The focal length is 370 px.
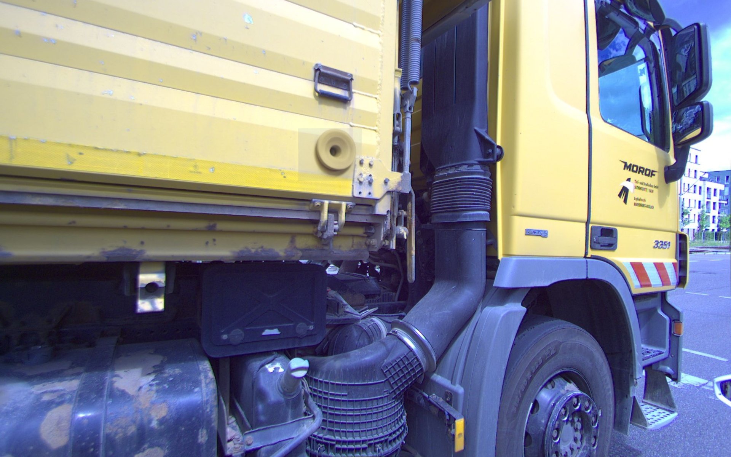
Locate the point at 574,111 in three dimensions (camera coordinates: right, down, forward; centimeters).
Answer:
(95, -53, 173)

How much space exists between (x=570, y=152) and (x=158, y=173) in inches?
66.6

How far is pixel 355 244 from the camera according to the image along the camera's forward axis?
9.69 ft

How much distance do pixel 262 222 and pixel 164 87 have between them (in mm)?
555

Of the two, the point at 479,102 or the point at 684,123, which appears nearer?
the point at 479,102

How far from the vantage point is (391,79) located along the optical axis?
1.22m

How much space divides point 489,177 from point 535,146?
214 mm

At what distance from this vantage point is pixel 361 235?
276 centimetres

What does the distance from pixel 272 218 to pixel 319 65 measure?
448 mm

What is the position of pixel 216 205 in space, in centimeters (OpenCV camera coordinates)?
(-48, -8, 118)

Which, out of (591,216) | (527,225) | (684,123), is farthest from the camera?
(684,123)

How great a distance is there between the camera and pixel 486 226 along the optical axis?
5.85 ft

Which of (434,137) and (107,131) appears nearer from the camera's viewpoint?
(107,131)

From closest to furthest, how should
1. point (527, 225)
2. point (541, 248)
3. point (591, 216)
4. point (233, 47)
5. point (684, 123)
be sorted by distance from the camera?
point (233, 47) < point (541, 248) < point (527, 225) < point (591, 216) < point (684, 123)

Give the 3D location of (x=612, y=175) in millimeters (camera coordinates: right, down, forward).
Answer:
(1326, -291, 2038)

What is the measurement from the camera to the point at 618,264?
2.20 metres

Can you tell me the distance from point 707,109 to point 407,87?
6.35 ft

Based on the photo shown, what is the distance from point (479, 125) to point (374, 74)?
0.65m

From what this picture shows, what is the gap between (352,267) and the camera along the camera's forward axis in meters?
3.26

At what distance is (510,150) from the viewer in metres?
1.58

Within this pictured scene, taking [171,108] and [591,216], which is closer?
[171,108]

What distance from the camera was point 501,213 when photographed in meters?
1.51

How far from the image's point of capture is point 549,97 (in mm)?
1538
